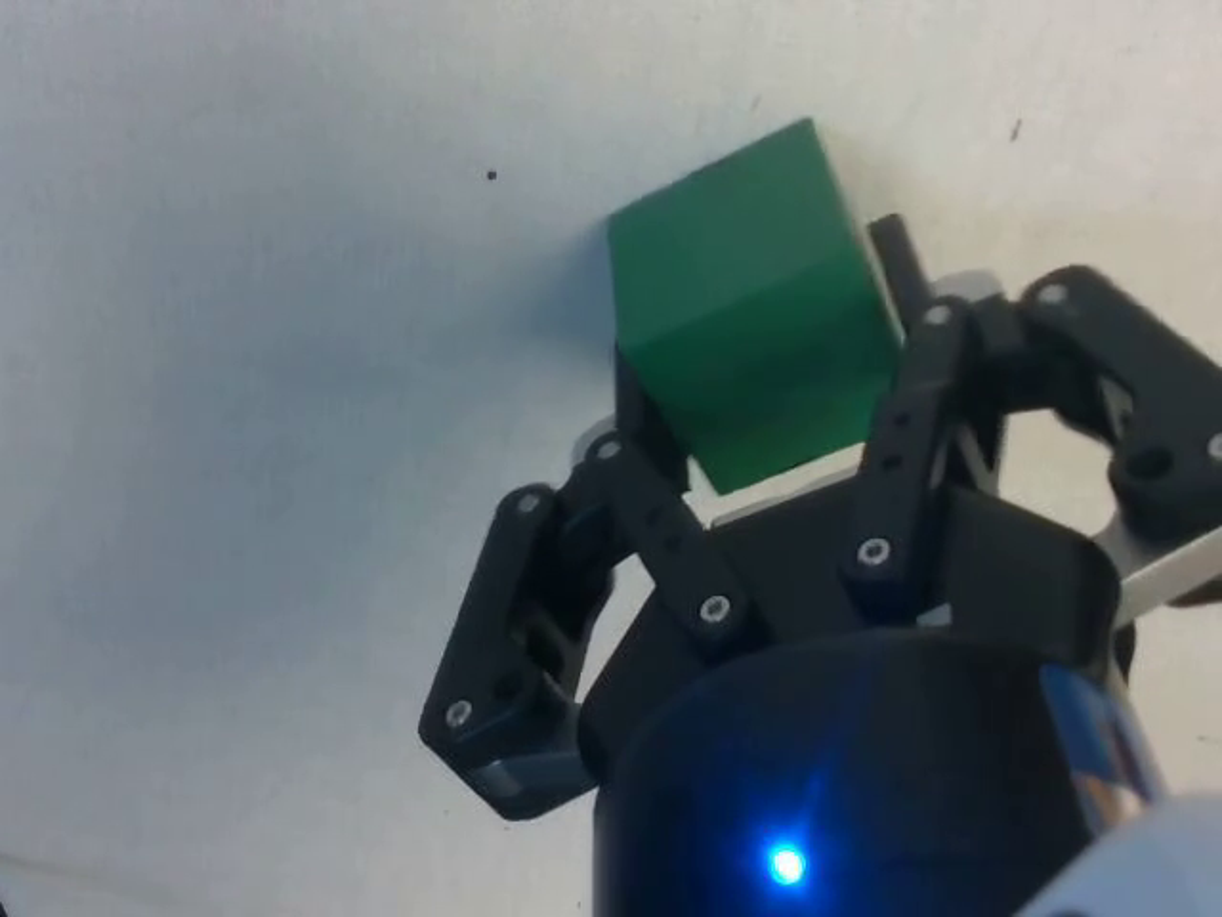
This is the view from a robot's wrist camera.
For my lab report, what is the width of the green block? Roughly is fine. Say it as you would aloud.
five centimetres
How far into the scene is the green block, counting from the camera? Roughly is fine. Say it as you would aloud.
twenty-two centimetres
